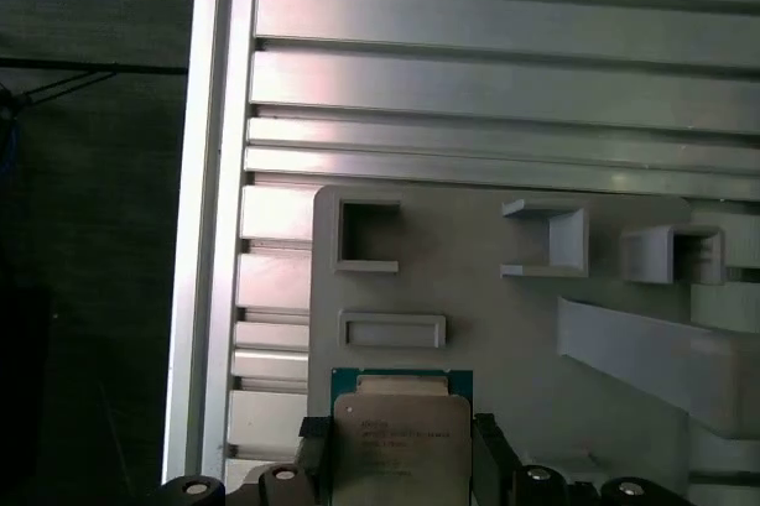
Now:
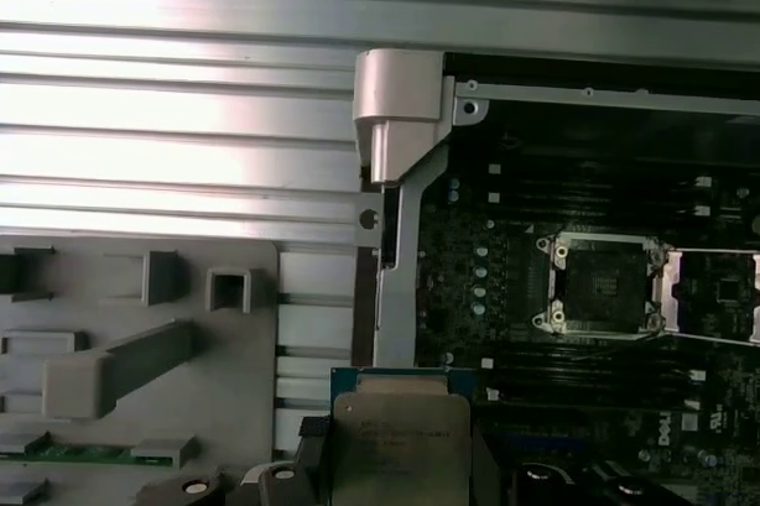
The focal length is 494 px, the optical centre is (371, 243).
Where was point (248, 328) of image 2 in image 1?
[653, 308]
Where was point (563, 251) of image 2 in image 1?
out of view
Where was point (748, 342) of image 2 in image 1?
out of view
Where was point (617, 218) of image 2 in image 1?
out of view
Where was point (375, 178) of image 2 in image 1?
out of view
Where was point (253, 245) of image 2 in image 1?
[659, 202]
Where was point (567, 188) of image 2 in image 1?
out of view
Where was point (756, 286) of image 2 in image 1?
out of view
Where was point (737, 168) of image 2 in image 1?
out of view
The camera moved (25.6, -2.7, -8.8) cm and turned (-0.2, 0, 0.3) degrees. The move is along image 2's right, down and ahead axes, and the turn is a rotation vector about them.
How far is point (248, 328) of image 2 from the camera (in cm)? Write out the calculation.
In image 1: (653, 308)
Lens distortion: small
With the camera's turn undone = (653, 308) rotated by (0.2, 0, -0.3) degrees = (653, 305)
Parallax in x = 653 - 248 = 405 px
Pixels from centre = 653 - 371 = 282 px
Depth = (focal length × move right - pixels from centre × move ahead) / parallax = (494 × 25.6 - 282 × (-8.8)) / 405 = (12646.4 - (-2481.6)) / 405 = 15128 / 405 = 37.4 cm
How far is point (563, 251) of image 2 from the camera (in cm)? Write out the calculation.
In image 1: out of view, so can't triangulate
Depth ≈ 35.2 cm
